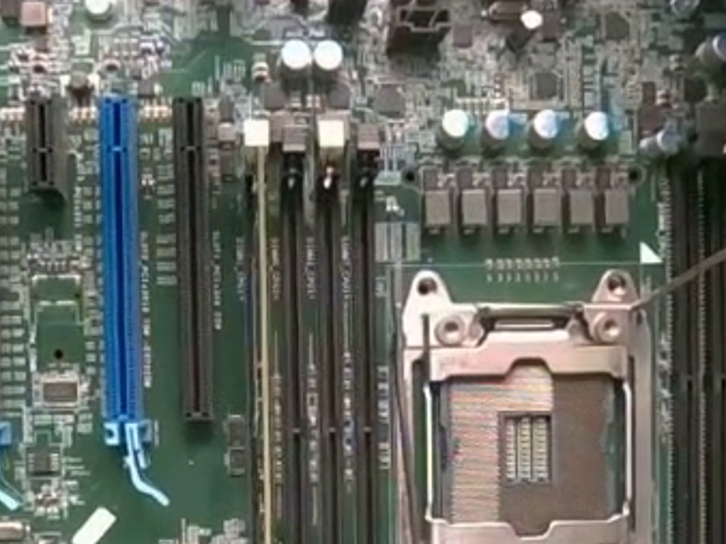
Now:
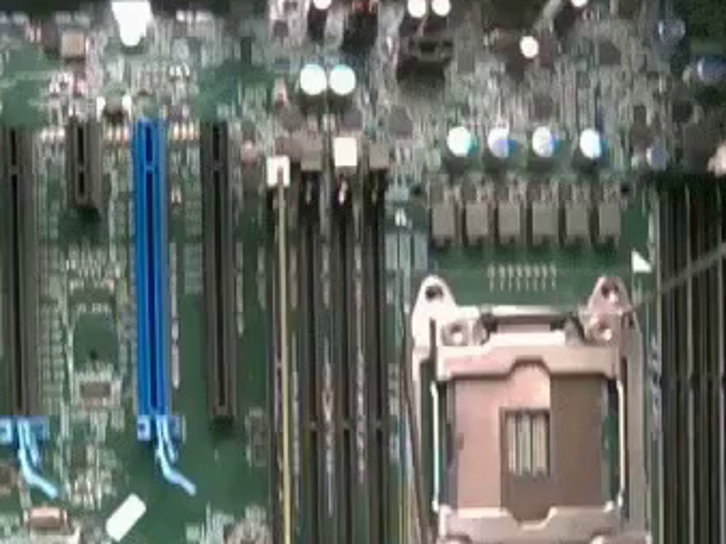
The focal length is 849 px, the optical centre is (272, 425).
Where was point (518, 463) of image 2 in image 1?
[517, 470]
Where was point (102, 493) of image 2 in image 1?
[67, 503]
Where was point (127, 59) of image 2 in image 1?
[94, 29]
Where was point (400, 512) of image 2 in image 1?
[390, 523]
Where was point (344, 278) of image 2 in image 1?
[330, 270]
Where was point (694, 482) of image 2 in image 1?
[705, 491]
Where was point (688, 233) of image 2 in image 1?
[701, 222]
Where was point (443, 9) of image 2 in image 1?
out of view
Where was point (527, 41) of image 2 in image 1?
[528, 13]
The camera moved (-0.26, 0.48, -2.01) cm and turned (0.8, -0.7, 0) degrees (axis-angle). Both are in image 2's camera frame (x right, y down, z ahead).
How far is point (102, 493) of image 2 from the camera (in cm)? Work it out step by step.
Same point in image 1: (67, 503)
Lens distortion: small
Corrected for the turn = (67, 503) rotated by (-0.8, 0.7, 0) degrees = (78, 515)
Parallax in x = 78 - 102 = -24 px
Pixels from centre = 78 - 272 = -194 px
Depth = (focal length * move right - pixels from centre * move ahead) / parallax = (849 * (-0.26) - (-194) * (-2.01)) / (-24) = (-220.74 - 389.94) / (-24) = -610.68 / (-24) = 25.4 cm
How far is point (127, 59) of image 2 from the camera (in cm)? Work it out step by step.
Same point in image 1: (94, 29)
Lens distortion: small
Corrected for the turn = (94, 29) rotated by (-0.8, 0.7, 0) degrees = (106, 44)
Parallax in x = 106 - 127 = -21 px
Pixels from centre = 106 - 272 = -166 px
Depth = (focal length * move right - pixels from centre * move ahead) / parallax = (849 * (-0.26) - (-166) * (-2.01)) / (-21) = (-220.74 - 333.66) / (-21) = -554.4 / (-21) = 26.4 cm
